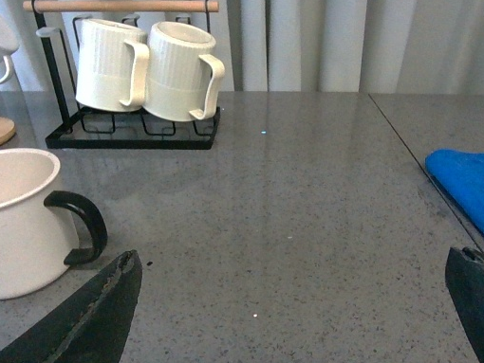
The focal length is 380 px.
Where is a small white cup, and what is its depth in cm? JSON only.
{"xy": [113, 54], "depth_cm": 43.2}
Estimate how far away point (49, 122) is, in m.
0.59
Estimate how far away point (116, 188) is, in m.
0.42
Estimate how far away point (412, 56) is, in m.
0.73
